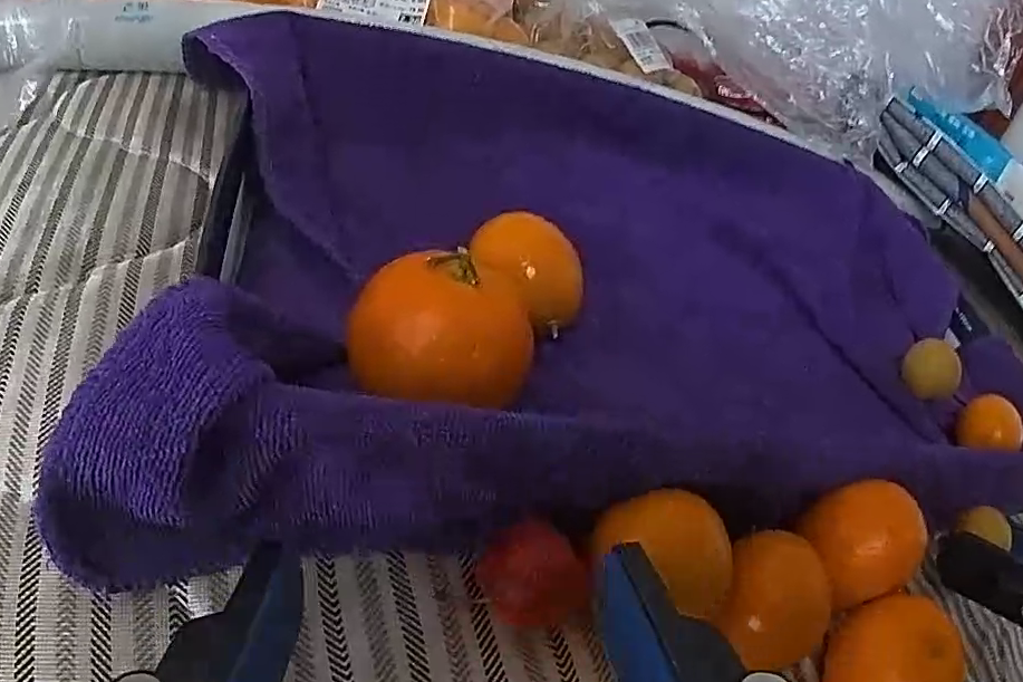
If you walked around to the far side and faced the camera, would the red fruit at x=531, y=572 be on your right or left relative to the small yellow fruit at x=928, y=370?
Right
Which side of the red fruit at x=531, y=572, right or left in the image, would need padding to protect it from a sideways knock against the small yellow fruit at x=928, y=370?
Right
Swinging the camera left or right: which one points it more away from the small orange fruit at x=866, y=531?
Left
In a per-half count of items, which half's total, right or left, does the purple towel at x=761, y=289 not add to?
Left
Ranking the objects by how close they appear to the image's bottom edge, closest first, does the small yellow fruit at x=928, y=370 rank above the small orange fruit at x=866, y=531?
No
